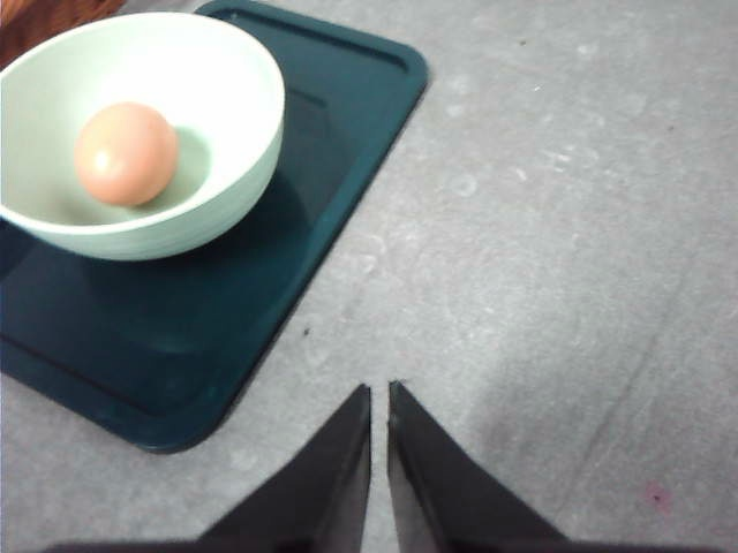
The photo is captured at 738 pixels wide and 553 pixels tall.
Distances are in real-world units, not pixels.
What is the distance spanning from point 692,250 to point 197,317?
0.242 metres

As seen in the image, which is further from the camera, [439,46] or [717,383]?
[439,46]

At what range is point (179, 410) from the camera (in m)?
0.217

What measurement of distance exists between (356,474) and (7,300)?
23.2 cm

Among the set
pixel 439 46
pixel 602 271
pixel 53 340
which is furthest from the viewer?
pixel 439 46

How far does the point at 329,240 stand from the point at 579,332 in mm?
126

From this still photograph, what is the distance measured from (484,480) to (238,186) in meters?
0.158

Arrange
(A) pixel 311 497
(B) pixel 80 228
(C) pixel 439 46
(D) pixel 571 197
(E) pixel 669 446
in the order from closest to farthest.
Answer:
(A) pixel 311 497
(B) pixel 80 228
(E) pixel 669 446
(D) pixel 571 197
(C) pixel 439 46

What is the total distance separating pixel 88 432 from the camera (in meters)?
0.217

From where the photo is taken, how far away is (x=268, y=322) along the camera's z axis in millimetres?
235

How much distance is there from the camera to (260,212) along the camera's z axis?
0.270 metres

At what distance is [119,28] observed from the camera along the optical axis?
244 mm

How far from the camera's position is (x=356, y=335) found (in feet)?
0.784

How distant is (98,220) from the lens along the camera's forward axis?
0.246 m

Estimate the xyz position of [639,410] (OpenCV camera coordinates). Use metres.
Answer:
(0.110, 0.057, 0.221)

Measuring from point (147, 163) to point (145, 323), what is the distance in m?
0.072

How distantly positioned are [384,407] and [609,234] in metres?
0.145

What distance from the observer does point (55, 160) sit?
24.0 cm

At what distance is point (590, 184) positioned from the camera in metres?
0.283

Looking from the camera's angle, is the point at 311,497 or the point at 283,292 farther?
the point at 283,292

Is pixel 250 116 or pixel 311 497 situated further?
pixel 250 116

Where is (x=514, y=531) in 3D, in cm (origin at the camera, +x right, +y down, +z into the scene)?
(1.8, 3.3, 6.8)

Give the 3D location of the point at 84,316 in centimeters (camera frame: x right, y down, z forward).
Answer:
(-13.5, 1.9, 24.0)
